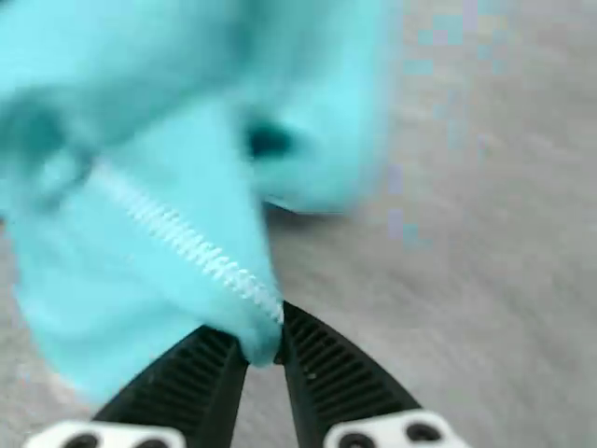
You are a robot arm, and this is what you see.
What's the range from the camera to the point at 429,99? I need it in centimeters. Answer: About 14.7 centimeters.
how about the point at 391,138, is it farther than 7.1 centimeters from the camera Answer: Yes.
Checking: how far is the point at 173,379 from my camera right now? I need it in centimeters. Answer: About 8.8 centimeters.
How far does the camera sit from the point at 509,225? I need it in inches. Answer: About 6.4 inches.
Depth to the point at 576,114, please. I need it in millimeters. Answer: About 149 millimeters.
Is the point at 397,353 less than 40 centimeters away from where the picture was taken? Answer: Yes.
